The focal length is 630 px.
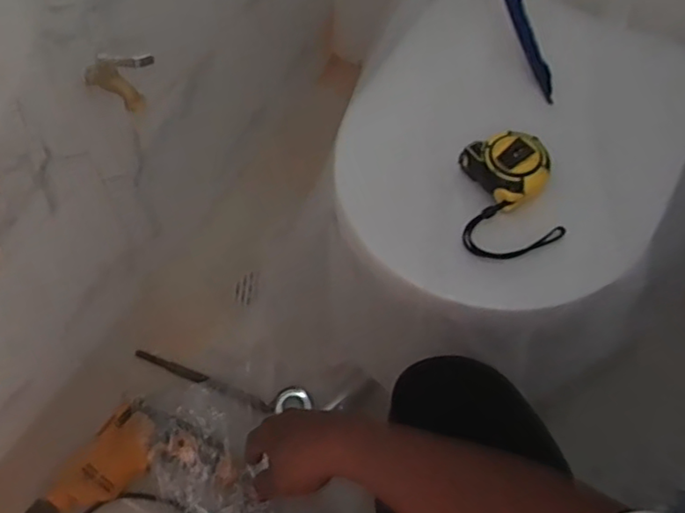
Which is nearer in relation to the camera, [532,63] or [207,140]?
[532,63]

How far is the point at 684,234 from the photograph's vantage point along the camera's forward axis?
79.1cm

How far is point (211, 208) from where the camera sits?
1143 millimetres

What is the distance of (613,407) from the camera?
895mm

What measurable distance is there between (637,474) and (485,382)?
45.6 cm

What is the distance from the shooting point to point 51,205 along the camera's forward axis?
0.766 meters

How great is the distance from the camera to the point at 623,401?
2.898 feet

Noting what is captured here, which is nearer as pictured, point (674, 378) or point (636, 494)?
point (674, 378)

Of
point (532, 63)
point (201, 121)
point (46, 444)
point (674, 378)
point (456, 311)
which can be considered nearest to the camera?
point (456, 311)

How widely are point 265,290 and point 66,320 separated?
1.018 ft

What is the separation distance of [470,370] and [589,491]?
0.619 feet

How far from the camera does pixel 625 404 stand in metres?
0.885

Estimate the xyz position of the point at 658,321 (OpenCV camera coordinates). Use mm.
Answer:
(383, 79, 781)

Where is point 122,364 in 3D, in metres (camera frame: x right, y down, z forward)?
(-0.344, 0.169, 0.984)

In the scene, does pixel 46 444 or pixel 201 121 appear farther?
pixel 201 121

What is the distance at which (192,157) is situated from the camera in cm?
112.0

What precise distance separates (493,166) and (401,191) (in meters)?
0.095

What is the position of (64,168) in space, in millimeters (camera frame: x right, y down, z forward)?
(-363, -116, 820)

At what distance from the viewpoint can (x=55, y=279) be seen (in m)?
0.913

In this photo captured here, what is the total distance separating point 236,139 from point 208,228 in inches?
6.74

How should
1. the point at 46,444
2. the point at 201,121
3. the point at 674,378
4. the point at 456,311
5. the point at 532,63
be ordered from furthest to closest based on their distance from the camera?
1. the point at 201,121
2. the point at 46,444
3. the point at 674,378
4. the point at 532,63
5. the point at 456,311

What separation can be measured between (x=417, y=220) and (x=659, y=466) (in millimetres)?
579

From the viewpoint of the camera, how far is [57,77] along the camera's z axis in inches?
27.40
